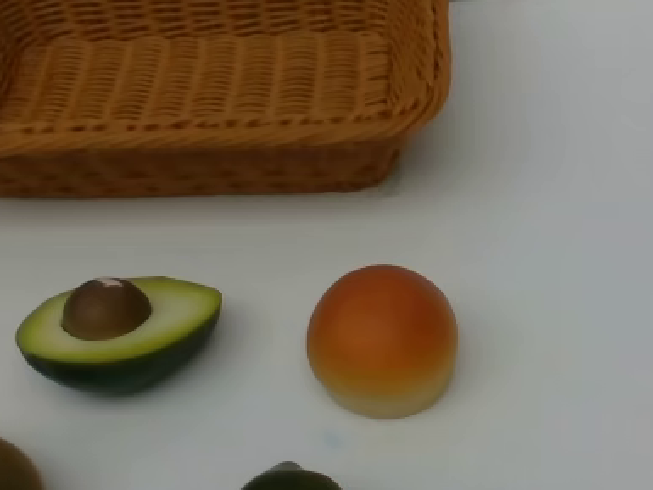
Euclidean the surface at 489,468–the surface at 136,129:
0.23 m
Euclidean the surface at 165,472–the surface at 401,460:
0.10 m
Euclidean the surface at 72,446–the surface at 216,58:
0.30 m
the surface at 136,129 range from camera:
0.51 m
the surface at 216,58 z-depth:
0.67 m
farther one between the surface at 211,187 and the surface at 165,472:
The surface at 211,187
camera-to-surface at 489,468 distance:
0.43 m
